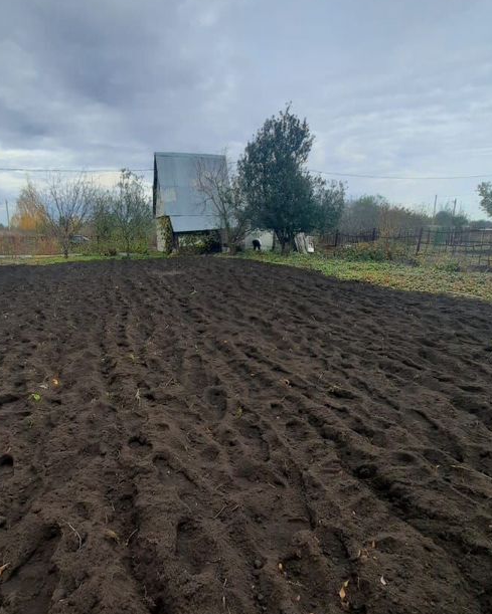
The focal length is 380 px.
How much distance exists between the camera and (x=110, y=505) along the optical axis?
235 cm

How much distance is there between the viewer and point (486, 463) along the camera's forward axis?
3020 mm

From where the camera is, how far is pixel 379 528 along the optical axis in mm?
2338

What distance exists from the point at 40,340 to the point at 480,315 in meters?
7.82

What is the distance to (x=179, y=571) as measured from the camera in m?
1.93

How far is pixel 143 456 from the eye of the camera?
2.89 m

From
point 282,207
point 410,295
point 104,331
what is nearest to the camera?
point 104,331

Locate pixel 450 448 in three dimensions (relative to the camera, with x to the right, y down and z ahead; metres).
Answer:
(1.58, 1.12, 3.19)

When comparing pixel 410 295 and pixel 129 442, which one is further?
pixel 410 295

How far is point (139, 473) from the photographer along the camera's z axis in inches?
105

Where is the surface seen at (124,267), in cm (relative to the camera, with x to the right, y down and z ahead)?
(-547, -176, 1641)

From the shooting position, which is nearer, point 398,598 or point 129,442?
point 398,598

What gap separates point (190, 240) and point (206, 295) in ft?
49.4

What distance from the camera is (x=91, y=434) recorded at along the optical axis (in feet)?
10.3

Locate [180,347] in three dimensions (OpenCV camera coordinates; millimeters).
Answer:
(-962, 574, 5383)

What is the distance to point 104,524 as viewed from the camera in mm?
2192

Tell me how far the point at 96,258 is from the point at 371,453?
2134 centimetres

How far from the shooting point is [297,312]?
7573mm

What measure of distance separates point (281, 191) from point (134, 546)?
18835 millimetres

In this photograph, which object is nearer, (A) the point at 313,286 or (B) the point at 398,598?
(B) the point at 398,598

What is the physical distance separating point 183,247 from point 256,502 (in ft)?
71.8

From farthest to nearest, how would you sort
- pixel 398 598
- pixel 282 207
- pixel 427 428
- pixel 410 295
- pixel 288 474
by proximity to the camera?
pixel 282 207 → pixel 410 295 → pixel 427 428 → pixel 288 474 → pixel 398 598

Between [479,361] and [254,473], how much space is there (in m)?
3.67
